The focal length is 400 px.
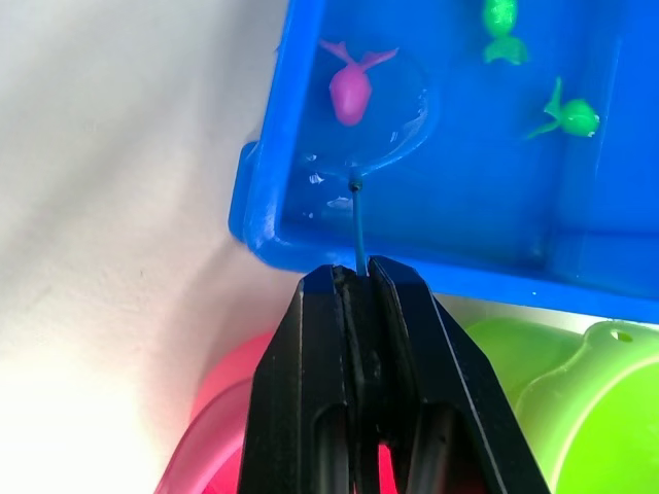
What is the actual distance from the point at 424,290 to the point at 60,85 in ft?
0.572

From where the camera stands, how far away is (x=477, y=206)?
211 millimetres

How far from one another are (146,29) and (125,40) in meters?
0.010

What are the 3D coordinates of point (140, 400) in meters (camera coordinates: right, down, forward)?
(-0.084, 0.070, 0.178)

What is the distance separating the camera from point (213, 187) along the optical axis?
18.3 cm

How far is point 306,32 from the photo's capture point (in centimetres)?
13.3

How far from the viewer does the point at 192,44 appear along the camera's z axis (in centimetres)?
17.7

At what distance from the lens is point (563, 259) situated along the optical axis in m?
0.220

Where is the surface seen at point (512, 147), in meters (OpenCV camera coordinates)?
(0.098, -0.051, 0.214)

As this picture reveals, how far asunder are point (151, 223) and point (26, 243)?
4.9 centimetres

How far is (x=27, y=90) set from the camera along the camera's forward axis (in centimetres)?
16.1

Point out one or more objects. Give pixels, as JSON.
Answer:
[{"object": "small round net", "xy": [362, 114]}]

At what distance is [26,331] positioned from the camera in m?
0.165

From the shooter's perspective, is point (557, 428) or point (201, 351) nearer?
point (557, 428)

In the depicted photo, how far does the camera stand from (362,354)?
63 millimetres

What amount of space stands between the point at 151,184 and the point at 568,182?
217mm
